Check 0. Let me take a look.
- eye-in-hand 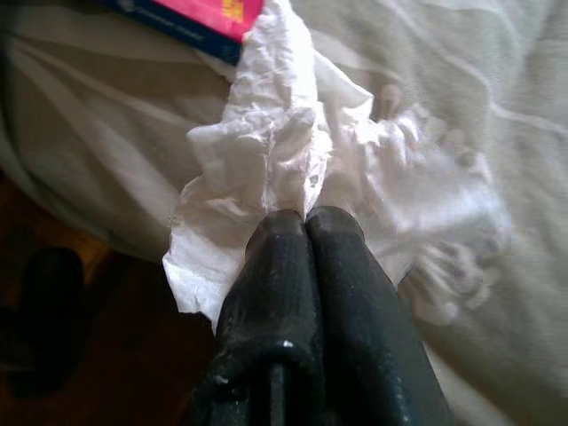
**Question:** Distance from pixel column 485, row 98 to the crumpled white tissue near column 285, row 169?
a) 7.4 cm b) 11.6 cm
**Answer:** a)

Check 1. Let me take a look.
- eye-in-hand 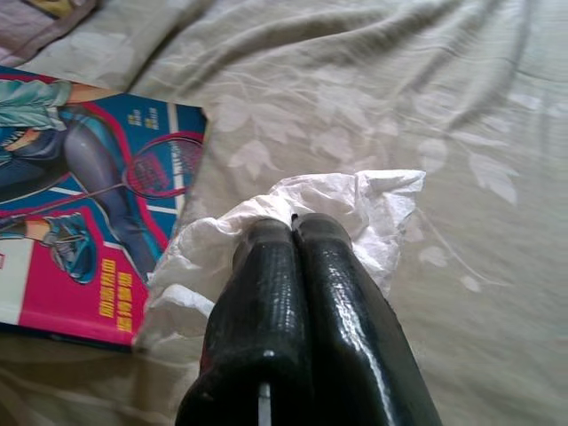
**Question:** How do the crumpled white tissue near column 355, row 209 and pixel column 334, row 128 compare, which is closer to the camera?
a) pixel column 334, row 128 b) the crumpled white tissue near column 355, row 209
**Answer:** b)

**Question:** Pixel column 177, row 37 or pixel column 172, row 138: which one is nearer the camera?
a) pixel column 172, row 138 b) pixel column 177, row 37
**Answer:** a)

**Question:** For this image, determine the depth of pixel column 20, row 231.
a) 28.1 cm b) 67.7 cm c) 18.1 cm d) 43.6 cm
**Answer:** c)

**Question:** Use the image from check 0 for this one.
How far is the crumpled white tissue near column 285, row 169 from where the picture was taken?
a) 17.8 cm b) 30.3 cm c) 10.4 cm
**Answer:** c)

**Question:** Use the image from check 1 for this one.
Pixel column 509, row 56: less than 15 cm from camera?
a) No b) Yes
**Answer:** a)

